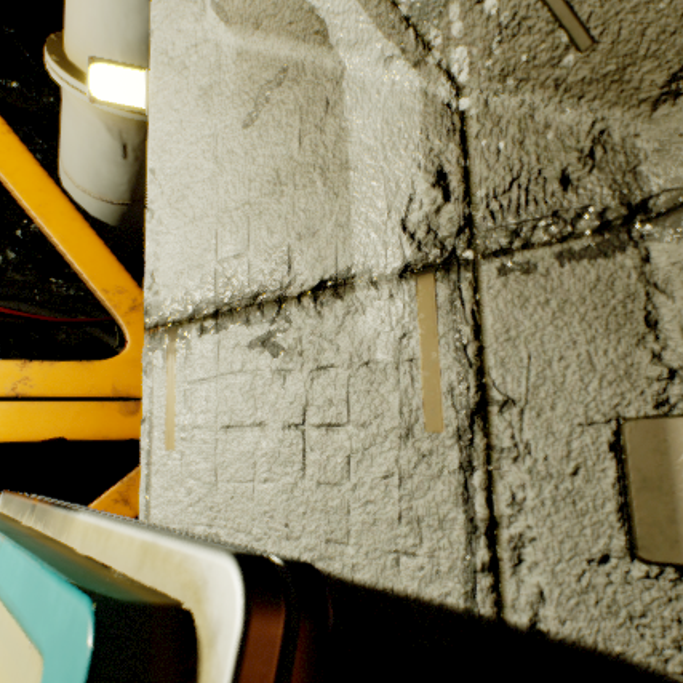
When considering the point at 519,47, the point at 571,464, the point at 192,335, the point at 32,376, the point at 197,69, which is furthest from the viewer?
the point at 32,376

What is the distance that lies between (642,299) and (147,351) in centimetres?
105

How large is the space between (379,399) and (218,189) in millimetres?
657

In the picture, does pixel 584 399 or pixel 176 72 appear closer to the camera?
pixel 584 399

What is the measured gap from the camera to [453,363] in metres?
0.85

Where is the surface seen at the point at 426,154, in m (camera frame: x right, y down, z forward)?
(0.15, -0.33, 0.94)

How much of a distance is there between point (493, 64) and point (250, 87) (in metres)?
0.59

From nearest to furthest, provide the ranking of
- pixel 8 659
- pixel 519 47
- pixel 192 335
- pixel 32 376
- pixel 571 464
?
1. pixel 571 464
2. pixel 519 47
3. pixel 8 659
4. pixel 192 335
5. pixel 32 376

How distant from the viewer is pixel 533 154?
2.74 ft

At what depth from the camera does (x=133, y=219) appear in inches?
113

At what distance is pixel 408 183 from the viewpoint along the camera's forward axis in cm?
95

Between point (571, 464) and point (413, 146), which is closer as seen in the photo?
point (571, 464)

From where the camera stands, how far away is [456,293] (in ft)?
2.84

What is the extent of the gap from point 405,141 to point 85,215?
2.38m

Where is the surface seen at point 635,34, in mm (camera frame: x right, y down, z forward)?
(382, -396, 699)

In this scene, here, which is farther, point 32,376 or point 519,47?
point 32,376

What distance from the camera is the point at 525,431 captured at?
2.53 feet

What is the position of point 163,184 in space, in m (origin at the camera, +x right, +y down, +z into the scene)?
(-0.46, -0.40, 1.33)

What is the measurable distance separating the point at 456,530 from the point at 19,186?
9.16 feet

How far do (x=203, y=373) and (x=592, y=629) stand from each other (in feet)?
2.84

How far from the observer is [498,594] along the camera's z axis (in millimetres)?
751

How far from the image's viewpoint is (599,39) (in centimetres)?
73

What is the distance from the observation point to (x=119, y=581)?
0.63 m
